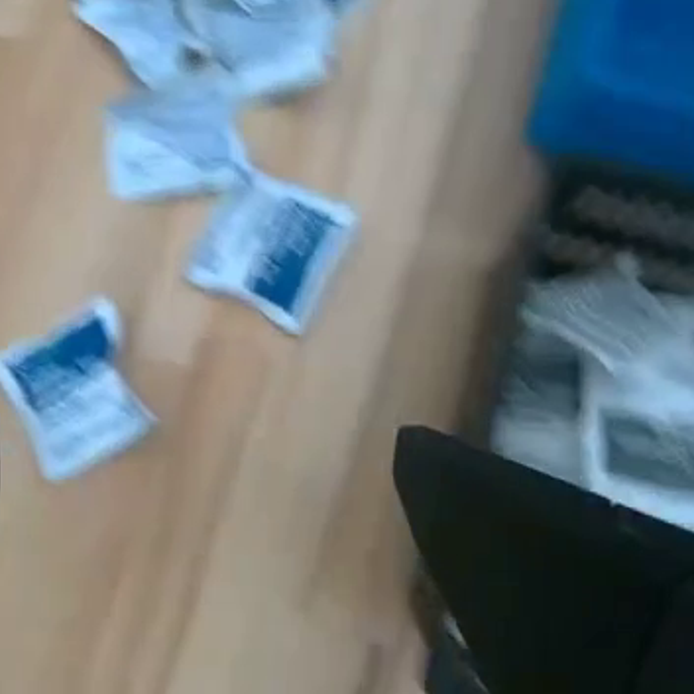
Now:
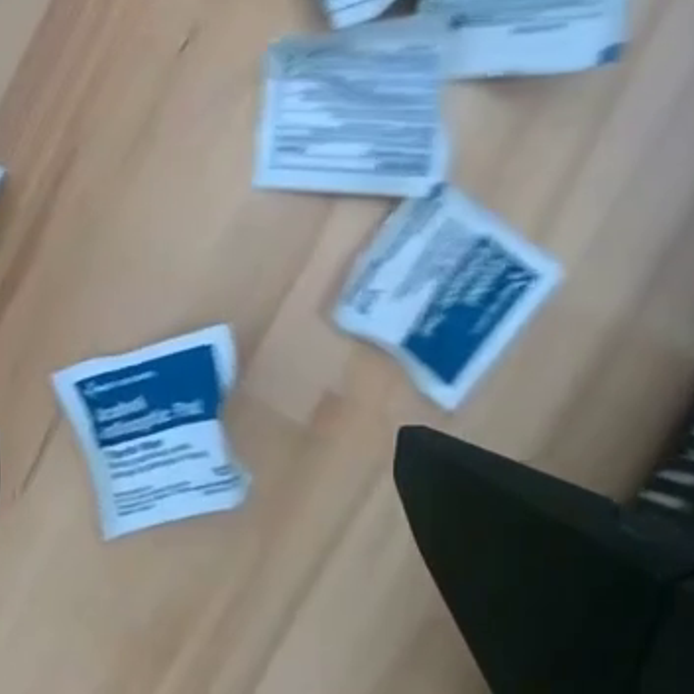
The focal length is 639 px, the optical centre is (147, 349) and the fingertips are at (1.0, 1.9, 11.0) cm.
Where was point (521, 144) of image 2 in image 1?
[303, 135]
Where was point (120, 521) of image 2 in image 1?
[59, 467]
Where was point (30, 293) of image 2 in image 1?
out of view
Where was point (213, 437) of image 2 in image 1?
[113, 383]
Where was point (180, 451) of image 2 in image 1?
[94, 403]
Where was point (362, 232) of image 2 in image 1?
[199, 218]
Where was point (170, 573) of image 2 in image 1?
[105, 506]
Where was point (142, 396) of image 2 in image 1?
[57, 363]
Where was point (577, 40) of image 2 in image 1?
[306, 57]
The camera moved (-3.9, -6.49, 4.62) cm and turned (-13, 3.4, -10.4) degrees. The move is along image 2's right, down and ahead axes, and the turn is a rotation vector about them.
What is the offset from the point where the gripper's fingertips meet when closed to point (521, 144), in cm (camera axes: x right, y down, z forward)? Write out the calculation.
Match in image 1: (303, 135)
Lens distortion: small
With the camera's turn undone = (303, 135) rotated by (13, -3.4, 10.4) degrees = (330, -4)
Parallax in x = 330 − 521 = -191 px
Pixels from centre = 330 − 147 = 183 px
Depth = (focal length × move right − pixels from centre × move ahead) / parallax = (639 × (-3.9) − 183 × 4.62) / (-191) = (-2492.1 − 845.46) / (-191) = -3337.56 / (-191) = 17.5 cm
Right of the camera ≈ 10.4 cm
Down from the camera ≈ -5.7 cm
From the fingertips = (right, down, depth) − fingertips = (10.4, -5.7, 17.5) − (1.0, 1.9, 11.0) = (9.4, -7.6, 6.5) cm
Between the fingers? no
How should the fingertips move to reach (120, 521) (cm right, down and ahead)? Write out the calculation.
Match in image 1: (59, 467)
Lens distortion: small
With the camera's turn undone = (59, 467) rotated by (13, -3.4, 10.4) degrees = (15, 301)
Parallax in y = 301 − 521 = -220 px
Pixels from centre = 301 − 349 = -48 px
Depth = (focal length × move down − pixels from centre × move ahead) / parallax = (639 × (-6.49) − (-48) × 4.62) / (-220) = (-4147.11 − (-221.76)) / (-220) = -3925.35 / (-220) = 17.8 cm
Right of the camera = (x − centre x) × depth / focal length = (120 − 147) × 17.8 / 639 = -0.8 cm
Down from the camera = (y − centre y) × depth / focal length = (521 − 349) × 17.8 / 639 = 4.8 cm
From the fingertips = (right, down, depth) − fingertips = (-0.8, 4.8, 17.8) − (1.0, 1.9, 11.0) = (-1.8, 2.9, 6.8) cm
Between the fingers? no
